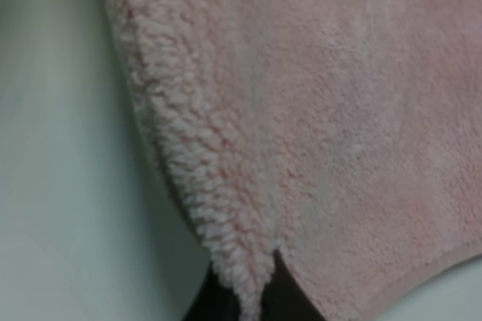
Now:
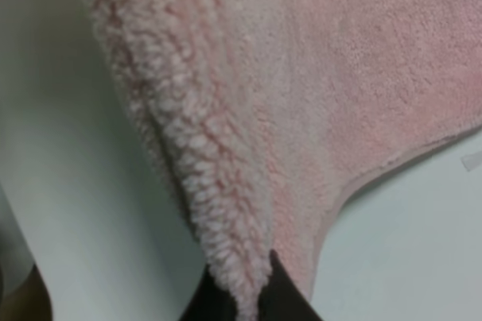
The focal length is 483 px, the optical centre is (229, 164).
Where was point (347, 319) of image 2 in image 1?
out of view
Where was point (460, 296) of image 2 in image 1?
out of view
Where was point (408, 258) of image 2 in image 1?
out of view
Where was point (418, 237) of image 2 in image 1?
out of view
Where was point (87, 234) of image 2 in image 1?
out of view
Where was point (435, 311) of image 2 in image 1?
out of view
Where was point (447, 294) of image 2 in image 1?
out of view
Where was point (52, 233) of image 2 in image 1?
out of view
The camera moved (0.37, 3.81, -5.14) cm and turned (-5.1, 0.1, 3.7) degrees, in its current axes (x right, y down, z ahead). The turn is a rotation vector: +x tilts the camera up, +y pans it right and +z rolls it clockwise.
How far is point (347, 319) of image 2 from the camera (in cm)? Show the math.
Same point in image 1: out of view, so can't triangulate
Depth by eye ≈ 30.7 cm
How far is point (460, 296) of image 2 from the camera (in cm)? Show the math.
Same point in image 1: out of view, so can't triangulate
Depth by eye ≈ 32.1 cm
